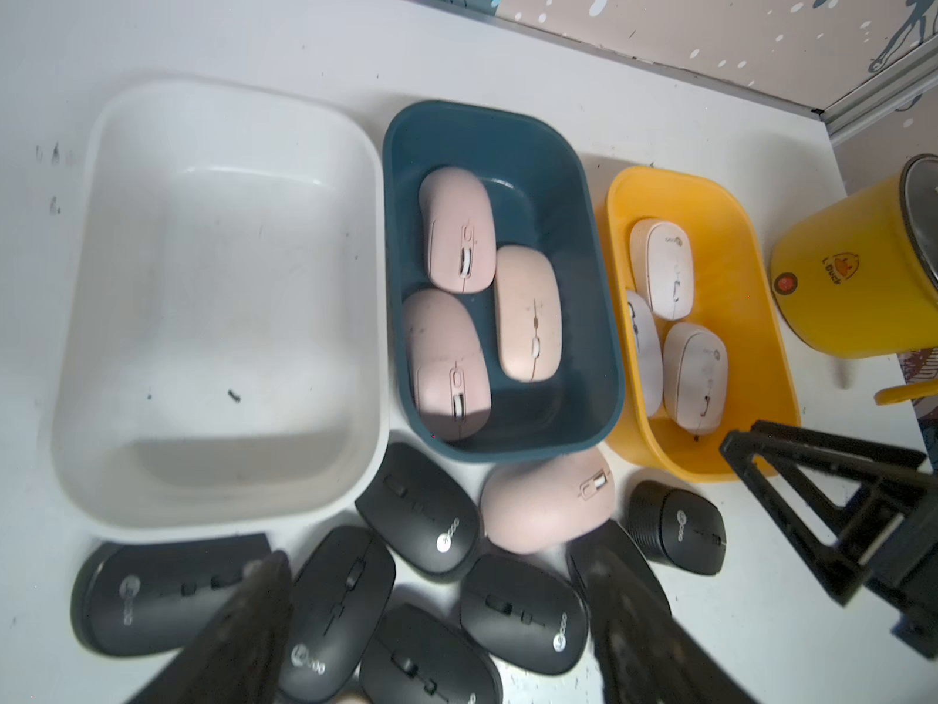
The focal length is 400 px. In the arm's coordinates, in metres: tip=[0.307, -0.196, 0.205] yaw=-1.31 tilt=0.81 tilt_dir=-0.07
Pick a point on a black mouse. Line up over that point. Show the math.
Black mouse: at (422, 666)
Going straight down, the gripper lands at: (349, 505)
Error right in the image ≈ 0.046 m
Error up in the image ≈ -0.087 m
Image right, in the arm's axes = (cos(yaw), sin(yaw)) = (cos(-1.31), sin(-1.31)) = (0.258, -0.966)
Image up, in the arm's axes = (-sin(yaw), cos(yaw)) = (0.966, 0.258)
Move = error right × image right + error up × image up = 0.046 × (0.258, -0.966) + (-0.087) × (0.966, 0.258) = (-0.072, -0.067) m
New position = tip + move = (0.307, -0.196) + (-0.072, -0.067) = (0.235, -0.263) m
Distance to move = √((-0.072)² + (-0.067)²) = 0.098 m
Lined up before moving (within 0.02 m)? 0.098 ≥ 0.02, so no
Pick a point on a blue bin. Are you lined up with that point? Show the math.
Blue bin: at (554, 416)
Going straight down, the gripper lands at: (349, 505)
Error right in the image ≈ 0.162 m
Error up in the image ≈ 0.058 m
Image right, in the arm's axes = (cos(yaw), sin(yaw)) = (cos(-1.31), sin(-1.31)) = (0.258, -0.966)
Image up, in the arm's axes = (-sin(yaw), cos(yaw)) = (0.966, 0.258)
Move = error right × image right + error up × image up = 0.162 × (0.258, -0.966) + 0.058 × (0.966, 0.258) = (0.098, -0.142) m
New position = tip + move = (0.307, -0.196) + (0.098, -0.142) = (0.405, -0.338) m
Distance to move = √(0.098² + (-0.142)²) = 0.173 m
Lined up (within 0.02 m)? 0.173 ≥ 0.02, so no
